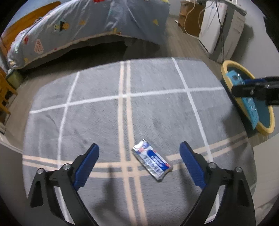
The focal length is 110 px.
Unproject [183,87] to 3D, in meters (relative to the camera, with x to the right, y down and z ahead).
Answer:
(0.088, -0.055, 0.200)

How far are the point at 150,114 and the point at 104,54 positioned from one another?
0.73 metres

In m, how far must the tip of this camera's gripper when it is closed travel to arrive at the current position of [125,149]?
0.03

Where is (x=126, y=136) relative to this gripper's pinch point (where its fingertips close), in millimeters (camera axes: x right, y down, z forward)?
(-19, -3, 27)

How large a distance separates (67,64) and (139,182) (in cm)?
94.6

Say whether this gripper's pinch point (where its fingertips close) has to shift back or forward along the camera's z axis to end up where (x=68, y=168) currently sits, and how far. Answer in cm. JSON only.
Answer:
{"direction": "back", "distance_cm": 6.7}

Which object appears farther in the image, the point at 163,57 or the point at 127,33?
the point at 163,57

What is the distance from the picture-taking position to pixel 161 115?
173 mm

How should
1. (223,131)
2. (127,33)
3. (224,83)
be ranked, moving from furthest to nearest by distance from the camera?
(127,33)
(224,83)
(223,131)

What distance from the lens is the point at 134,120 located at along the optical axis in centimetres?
17.0

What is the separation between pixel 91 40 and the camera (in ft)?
1.60

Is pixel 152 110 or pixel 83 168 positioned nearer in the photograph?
pixel 83 168

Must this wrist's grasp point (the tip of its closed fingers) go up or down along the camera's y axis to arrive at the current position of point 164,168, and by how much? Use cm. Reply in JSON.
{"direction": "down", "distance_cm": 3.4}

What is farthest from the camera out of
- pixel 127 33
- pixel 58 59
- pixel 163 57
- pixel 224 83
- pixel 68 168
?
pixel 58 59

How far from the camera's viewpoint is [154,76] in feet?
0.71

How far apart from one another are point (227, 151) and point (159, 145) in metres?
0.13

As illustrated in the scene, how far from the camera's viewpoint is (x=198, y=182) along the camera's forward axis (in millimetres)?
64

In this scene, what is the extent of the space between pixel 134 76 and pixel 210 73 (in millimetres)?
201

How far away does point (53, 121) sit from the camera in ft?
0.55

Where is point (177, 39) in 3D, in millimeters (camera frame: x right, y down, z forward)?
(393, -784, 860)

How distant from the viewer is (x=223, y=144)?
13.9cm

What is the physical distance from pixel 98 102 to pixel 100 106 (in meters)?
0.01

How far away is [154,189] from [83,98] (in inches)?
7.90

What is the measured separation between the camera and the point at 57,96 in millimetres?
198

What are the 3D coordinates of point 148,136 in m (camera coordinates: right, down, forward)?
(0.012, 0.032, 0.157)

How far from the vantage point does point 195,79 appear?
21.1 cm
